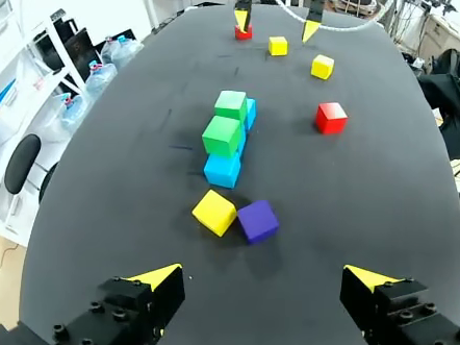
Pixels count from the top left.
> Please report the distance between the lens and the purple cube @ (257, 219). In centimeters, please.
20.0
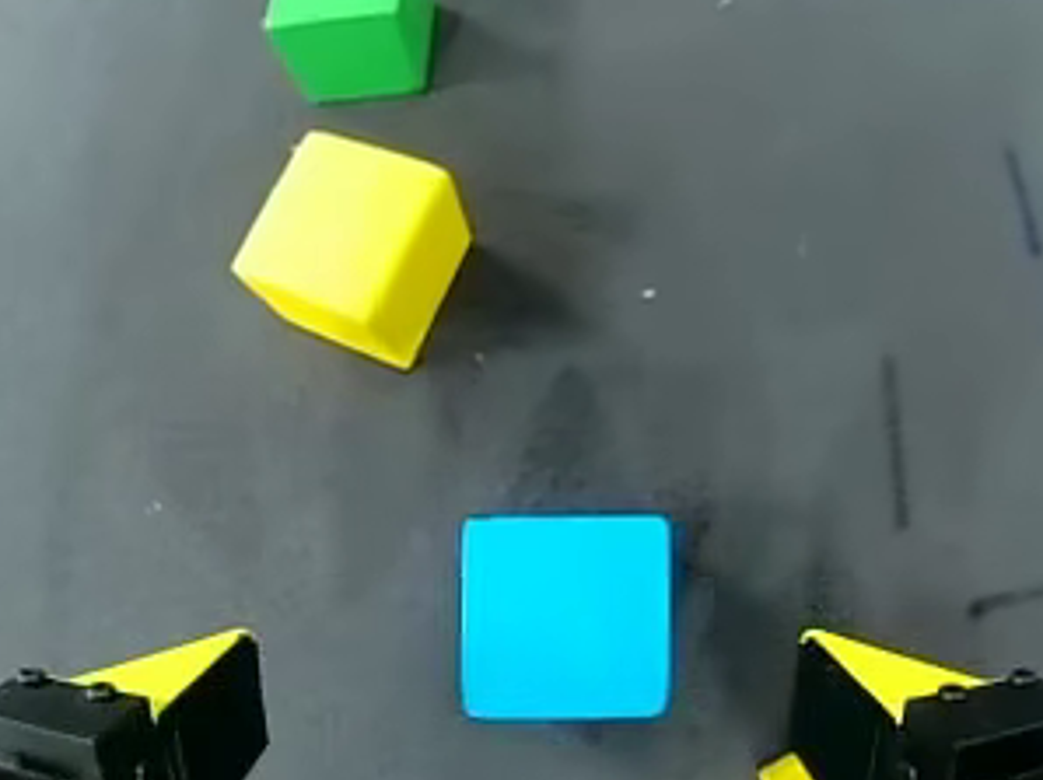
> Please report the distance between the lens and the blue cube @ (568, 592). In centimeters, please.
10.1
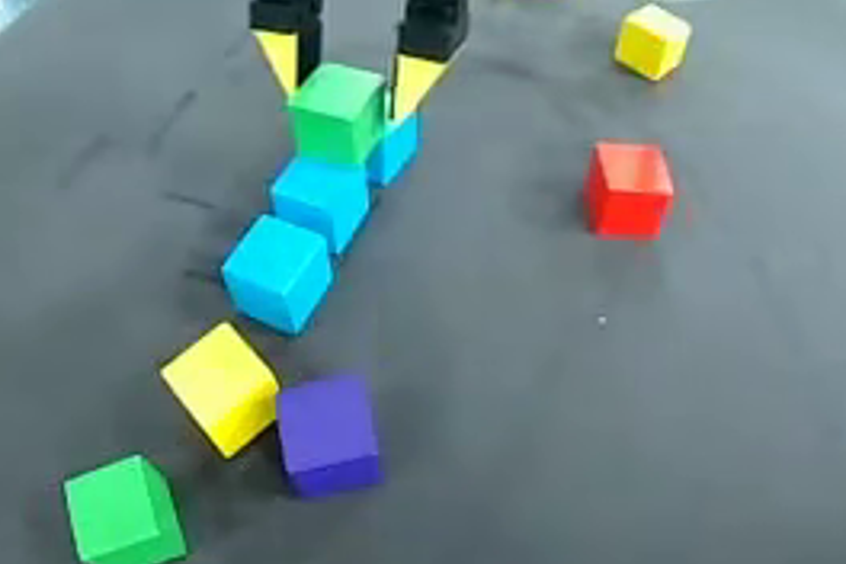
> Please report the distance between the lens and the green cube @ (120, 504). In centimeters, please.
19.7
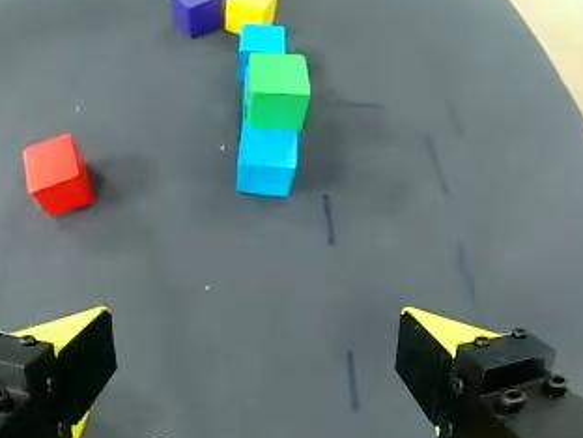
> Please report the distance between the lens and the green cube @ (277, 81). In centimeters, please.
19.2
